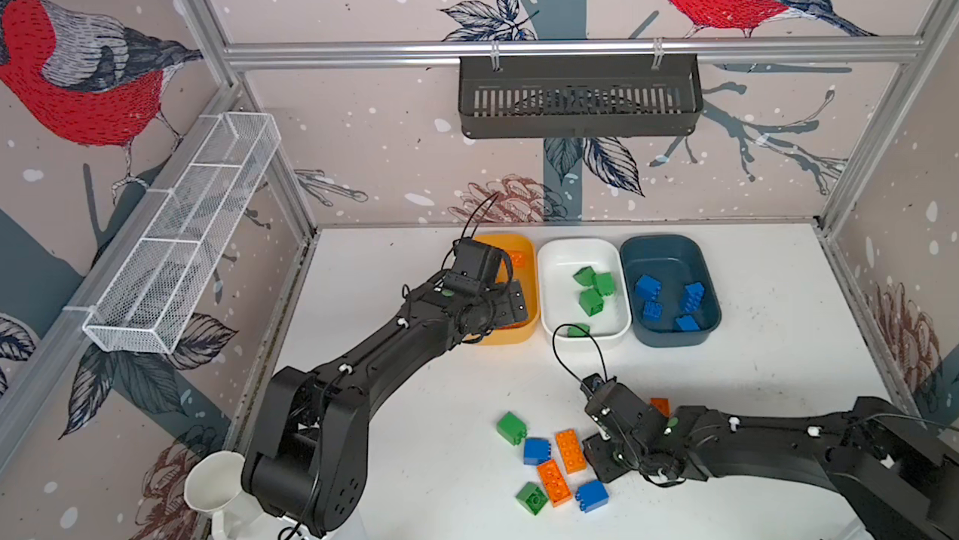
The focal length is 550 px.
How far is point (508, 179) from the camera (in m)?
1.194
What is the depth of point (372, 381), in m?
0.513
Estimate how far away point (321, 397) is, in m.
0.506
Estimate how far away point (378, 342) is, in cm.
56.3
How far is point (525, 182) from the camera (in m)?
1.208
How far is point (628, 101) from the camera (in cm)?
107.7
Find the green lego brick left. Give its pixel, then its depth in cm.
(513, 430), 90.2 cm
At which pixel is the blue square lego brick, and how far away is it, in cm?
(648, 288), 108.7 cm
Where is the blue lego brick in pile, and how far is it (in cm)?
(533, 446), 89.5 cm
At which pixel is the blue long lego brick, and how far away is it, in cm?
(693, 293), 103.4 cm
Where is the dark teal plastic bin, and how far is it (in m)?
(674, 302), 1.086 m
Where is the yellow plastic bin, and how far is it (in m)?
(521, 243), 1.128 m
